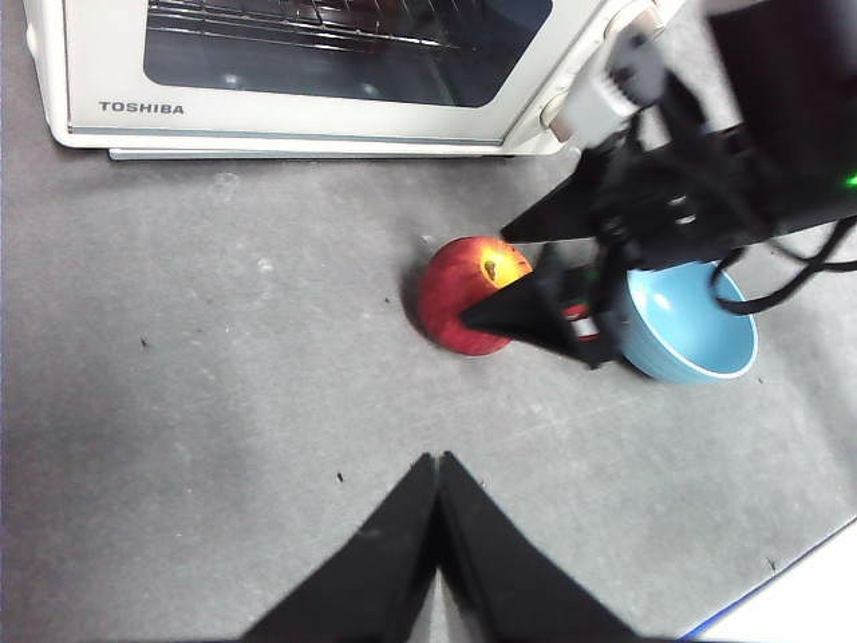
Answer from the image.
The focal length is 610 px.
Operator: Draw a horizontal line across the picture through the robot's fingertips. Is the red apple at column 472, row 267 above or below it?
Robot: The red apple at column 472, row 267 appears above the robot's fingertips in the picture.
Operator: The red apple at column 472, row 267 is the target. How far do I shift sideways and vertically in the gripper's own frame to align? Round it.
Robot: To center the red apple at column 472, row 267 on the tool axis, the gripper moves 1 inch to the right and 1 inch down.
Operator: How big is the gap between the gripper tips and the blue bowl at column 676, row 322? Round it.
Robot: 17 inches in a straight line.
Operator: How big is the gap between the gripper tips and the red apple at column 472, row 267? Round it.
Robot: 10 inches in a straight line.
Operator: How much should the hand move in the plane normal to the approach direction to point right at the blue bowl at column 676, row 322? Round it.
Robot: Move 8 inches to the right and 4 inches down.
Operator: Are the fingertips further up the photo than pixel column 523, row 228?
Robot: No.
